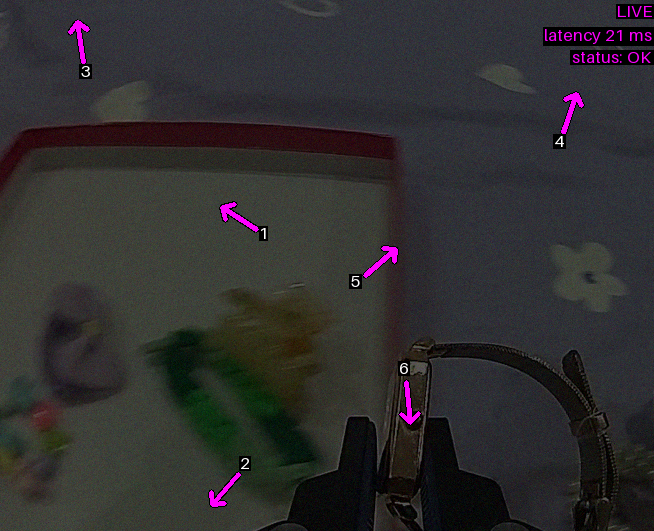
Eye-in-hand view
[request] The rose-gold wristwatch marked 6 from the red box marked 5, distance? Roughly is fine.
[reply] 12 cm
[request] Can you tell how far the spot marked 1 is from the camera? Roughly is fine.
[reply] 26 cm
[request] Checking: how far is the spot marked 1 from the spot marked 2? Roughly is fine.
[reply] 14 cm
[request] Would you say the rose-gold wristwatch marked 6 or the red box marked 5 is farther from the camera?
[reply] the red box
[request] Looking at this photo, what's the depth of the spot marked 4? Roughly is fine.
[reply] 33 cm
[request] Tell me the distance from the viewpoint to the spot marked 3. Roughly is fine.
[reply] 32 cm
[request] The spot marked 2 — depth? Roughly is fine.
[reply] 17 cm
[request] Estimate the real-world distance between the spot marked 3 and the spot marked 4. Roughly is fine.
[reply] 35 cm
